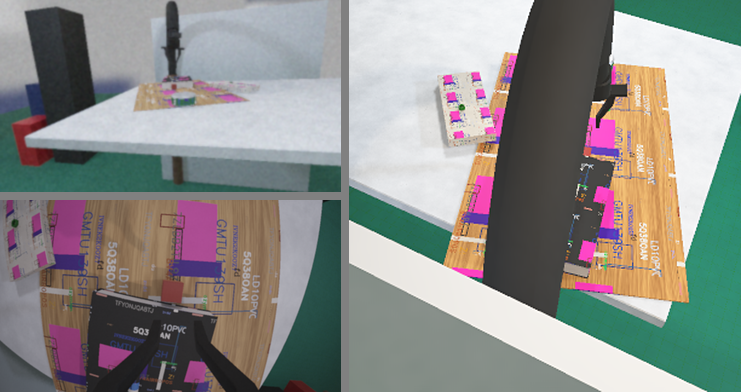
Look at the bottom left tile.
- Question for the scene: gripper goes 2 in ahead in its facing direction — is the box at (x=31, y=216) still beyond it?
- yes
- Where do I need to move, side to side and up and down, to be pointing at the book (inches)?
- 0.5 in left and 3.8 in down
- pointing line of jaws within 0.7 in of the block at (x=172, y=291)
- yes
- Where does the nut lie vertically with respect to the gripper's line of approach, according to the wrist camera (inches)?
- 4.1 in up
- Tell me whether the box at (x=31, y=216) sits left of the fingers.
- yes
